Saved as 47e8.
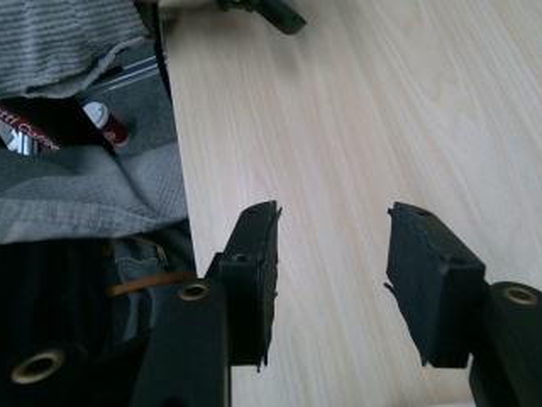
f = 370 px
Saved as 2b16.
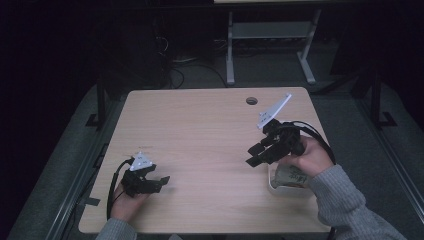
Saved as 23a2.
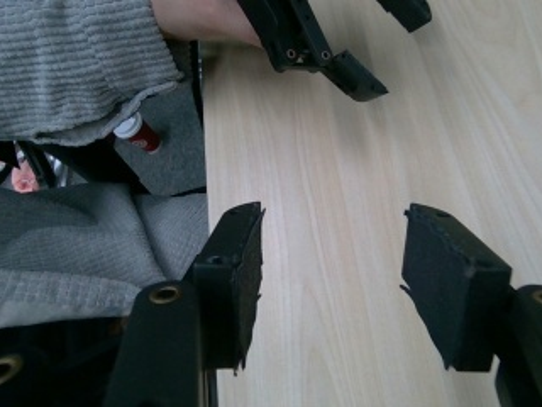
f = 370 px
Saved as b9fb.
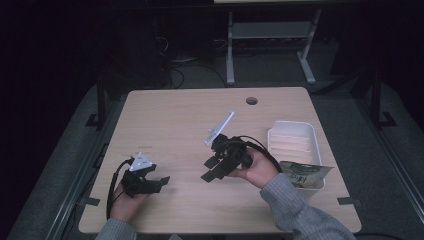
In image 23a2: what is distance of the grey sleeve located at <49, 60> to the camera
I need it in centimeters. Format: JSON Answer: {"estimate_cm": 29.0}
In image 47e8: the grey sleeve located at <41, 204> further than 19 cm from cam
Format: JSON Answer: {"estimate": true}
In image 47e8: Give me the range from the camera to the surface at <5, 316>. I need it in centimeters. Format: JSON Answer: {"estimate_cm": 35.0}
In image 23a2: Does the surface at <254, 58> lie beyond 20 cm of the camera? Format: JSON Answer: {"estimate": true}
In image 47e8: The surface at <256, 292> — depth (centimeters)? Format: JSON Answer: {"estimate_cm": 7.3}
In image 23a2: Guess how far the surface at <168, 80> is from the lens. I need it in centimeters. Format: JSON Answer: {"estimate_cm": 30.6}
